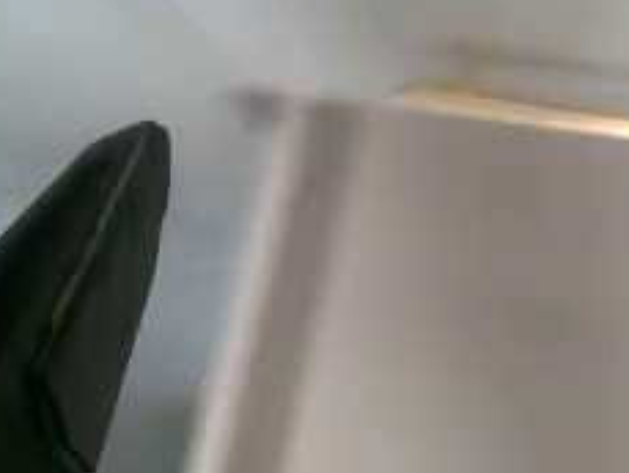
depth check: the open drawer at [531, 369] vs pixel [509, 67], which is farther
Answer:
the open drawer at [531, 369]
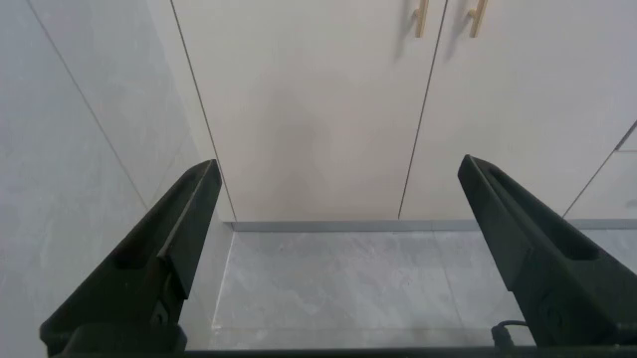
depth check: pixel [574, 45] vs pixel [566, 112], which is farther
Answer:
pixel [566, 112]
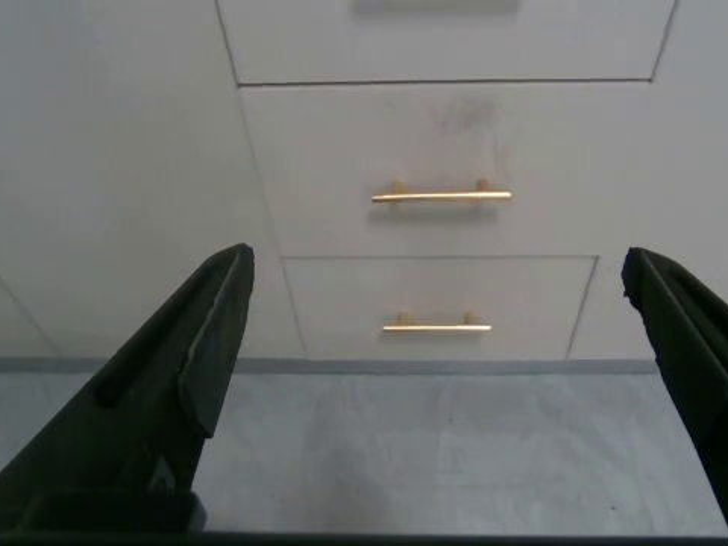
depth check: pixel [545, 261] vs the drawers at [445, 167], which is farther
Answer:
pixel [545, 261]
